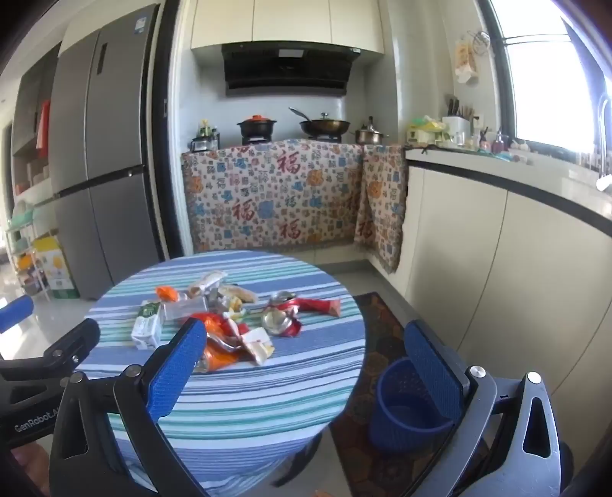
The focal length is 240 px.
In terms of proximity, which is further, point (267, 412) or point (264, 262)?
point (264, 262)

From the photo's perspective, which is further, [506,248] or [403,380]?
[403,380]

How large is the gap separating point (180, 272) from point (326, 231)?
0.86 m

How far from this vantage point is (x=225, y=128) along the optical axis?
145.3cm

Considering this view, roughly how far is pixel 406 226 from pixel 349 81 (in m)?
1.29

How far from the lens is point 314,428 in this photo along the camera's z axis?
0.812 feet

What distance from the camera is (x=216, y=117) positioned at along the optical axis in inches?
55.41

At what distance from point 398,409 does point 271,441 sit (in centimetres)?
60.7

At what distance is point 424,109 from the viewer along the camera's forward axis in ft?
3.63

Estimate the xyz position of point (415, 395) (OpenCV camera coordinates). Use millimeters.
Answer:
(365, 458, 603)

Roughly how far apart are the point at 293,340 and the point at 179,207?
0.97 meters

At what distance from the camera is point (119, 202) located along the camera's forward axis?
957 mm

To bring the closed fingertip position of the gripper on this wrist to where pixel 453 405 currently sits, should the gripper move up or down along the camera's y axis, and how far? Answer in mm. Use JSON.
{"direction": "down", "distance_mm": 18}

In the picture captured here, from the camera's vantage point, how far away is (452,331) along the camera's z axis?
723 millimetres

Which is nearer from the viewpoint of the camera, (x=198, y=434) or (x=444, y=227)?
(x=198, y=434)

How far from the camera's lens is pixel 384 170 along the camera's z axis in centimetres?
105.0

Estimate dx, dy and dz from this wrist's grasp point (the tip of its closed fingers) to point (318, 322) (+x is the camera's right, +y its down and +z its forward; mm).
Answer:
(28, 93, 308)

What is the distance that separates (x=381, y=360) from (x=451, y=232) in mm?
564

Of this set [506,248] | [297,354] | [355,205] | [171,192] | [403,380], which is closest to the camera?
[297,354]

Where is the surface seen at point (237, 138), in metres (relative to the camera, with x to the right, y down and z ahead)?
(-0.470, -0.828, 1.505)

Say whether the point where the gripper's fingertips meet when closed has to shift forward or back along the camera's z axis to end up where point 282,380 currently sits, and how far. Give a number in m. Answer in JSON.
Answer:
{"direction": "forward", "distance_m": 0.188}

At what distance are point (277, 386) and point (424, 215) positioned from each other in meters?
0.84

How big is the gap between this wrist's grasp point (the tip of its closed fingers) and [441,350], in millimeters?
75

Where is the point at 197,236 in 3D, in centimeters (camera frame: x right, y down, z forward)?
(-56.3, -9.5, 117.9)

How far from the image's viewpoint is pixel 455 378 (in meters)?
0.06

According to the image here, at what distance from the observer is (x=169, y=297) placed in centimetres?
40.1

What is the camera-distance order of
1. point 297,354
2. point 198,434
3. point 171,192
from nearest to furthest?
1. point 198,434
2. point 297,354
3. point 171,192
